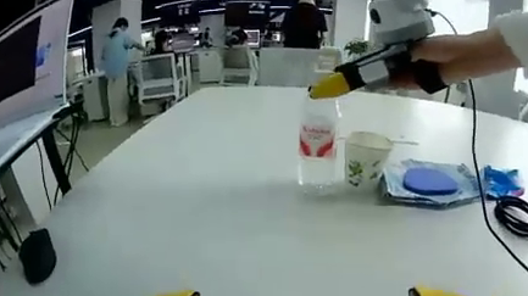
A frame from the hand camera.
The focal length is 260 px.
Q: Rotate the picture 90 degrees clockwise. Does the blue wrapper end up above or below the paper cup?
A: Below.
Q: Which edge of the photo, left or right, is the paper cup farther from?
A: Left.
